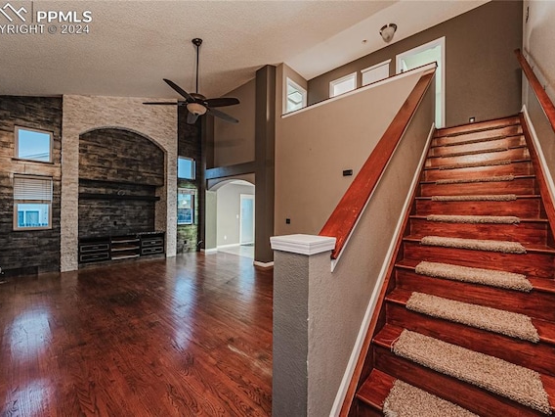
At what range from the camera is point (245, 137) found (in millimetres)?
6713

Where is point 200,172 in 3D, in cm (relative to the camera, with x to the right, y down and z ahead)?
(-237, -111, 805)

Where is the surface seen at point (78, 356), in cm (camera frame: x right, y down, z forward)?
(-175, 131, 231)

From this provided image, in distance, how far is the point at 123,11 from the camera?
348 centimetres

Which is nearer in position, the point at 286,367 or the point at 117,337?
the point at 286,367

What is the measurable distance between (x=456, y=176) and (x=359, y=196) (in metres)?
2.08

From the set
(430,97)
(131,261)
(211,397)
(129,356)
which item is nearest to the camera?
(211,397)

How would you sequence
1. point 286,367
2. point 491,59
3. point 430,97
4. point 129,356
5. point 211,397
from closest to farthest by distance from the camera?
1. point 286,367
2. point 211,397
3. point 129,356
4. point 430,97
5. point 491,59

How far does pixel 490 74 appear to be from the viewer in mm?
4571

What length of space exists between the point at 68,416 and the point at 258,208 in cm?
473

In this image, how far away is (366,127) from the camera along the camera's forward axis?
14.6 ft

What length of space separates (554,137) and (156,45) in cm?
530

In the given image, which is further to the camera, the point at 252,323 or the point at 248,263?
the point at 248,263

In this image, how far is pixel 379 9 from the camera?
4.44m

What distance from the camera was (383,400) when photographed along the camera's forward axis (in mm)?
1357

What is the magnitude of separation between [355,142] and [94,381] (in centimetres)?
457

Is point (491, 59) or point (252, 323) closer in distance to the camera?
point (252, 323)

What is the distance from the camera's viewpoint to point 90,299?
3.82 meters

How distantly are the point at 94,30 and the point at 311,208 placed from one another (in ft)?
14.5

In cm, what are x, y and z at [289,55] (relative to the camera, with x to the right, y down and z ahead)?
(27, -331, 556)

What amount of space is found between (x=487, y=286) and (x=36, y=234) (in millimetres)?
7318

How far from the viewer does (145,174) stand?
6995 mm

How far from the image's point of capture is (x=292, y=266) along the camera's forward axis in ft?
3.95
